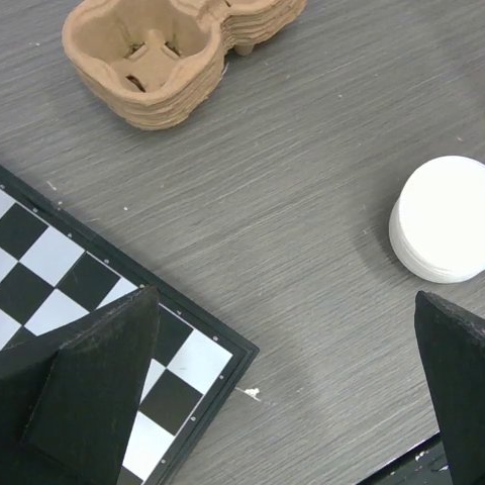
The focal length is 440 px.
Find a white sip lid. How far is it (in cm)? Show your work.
Location: (452, 214)
Endpoints: (424, 278), (481, 163)
Span in the image = √((481 − 424)² + (278 − 163)²) = 128 px
Physical span ≈ 10.1 cm
Distance = focal length × physical span / span in the image = 440 × 10.1 / 128 = 34.7 cm
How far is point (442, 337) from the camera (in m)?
0.122
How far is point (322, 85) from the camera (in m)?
0.421
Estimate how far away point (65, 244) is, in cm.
34.3
